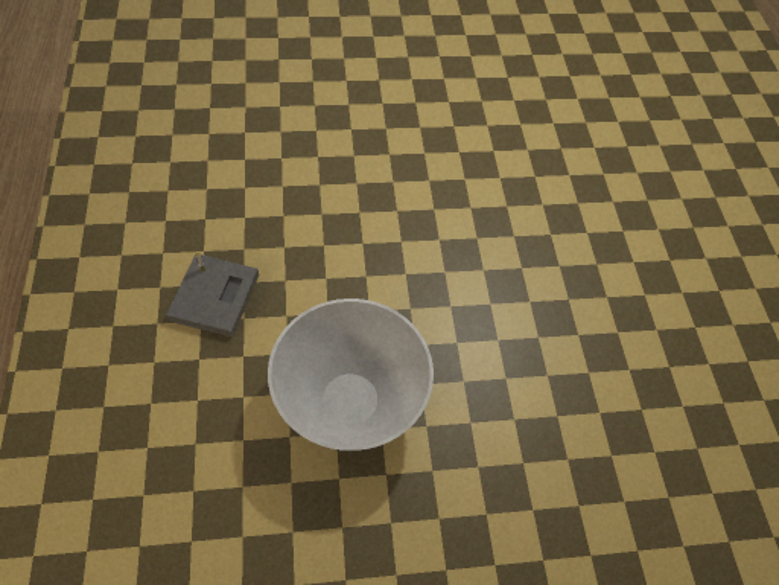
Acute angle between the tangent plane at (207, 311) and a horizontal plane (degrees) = 0°
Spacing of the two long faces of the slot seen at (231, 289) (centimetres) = 1.7 centimetres
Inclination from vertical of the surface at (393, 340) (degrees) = 31°
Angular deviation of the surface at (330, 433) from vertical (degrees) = 34°
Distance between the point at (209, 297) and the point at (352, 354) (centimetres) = 18.4 centimetres
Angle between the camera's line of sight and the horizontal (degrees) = 59°
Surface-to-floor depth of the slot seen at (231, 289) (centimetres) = 0.8 centimetres
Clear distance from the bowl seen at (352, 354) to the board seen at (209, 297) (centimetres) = 9.3 centimetres
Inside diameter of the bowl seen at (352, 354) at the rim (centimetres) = 16.1 centimetres
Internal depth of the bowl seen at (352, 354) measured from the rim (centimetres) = 7.8 centimetres
